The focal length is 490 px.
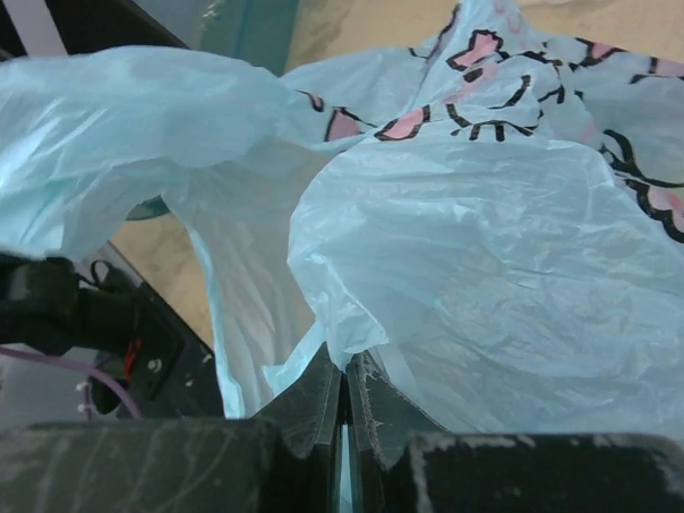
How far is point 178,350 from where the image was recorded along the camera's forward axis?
49.1 cm

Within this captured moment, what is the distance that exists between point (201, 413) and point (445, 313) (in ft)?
1.193

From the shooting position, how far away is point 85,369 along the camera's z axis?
0.554m

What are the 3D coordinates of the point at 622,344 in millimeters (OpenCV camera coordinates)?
(87, 27, 149)

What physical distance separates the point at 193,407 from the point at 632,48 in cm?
44.8

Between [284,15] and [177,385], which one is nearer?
[177,385]

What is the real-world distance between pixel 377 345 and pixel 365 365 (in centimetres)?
1.3

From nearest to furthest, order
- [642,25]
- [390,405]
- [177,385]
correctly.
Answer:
[390,405], [642,25], [177,385]

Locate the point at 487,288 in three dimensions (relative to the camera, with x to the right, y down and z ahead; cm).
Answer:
(4.5, 1.0, 14.9)

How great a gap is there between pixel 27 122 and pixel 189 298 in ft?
1.302

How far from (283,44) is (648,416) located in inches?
18.94

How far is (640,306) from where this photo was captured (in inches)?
5.88

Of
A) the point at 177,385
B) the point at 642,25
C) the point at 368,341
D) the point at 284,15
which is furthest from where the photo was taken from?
the point at 284,15

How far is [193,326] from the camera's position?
0.500 metres

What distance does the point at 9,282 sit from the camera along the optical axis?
0.439 meters

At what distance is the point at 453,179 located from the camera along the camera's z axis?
0.148 m

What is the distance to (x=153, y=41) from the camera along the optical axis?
0.269m

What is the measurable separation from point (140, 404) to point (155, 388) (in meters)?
0.029

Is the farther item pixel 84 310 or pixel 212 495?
pixel 84 310

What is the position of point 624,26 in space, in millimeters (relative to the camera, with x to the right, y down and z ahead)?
(180, -147, 310)

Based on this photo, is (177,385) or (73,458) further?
(177,385)

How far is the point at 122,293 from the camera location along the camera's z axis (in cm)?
56.6

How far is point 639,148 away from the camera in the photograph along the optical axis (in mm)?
262
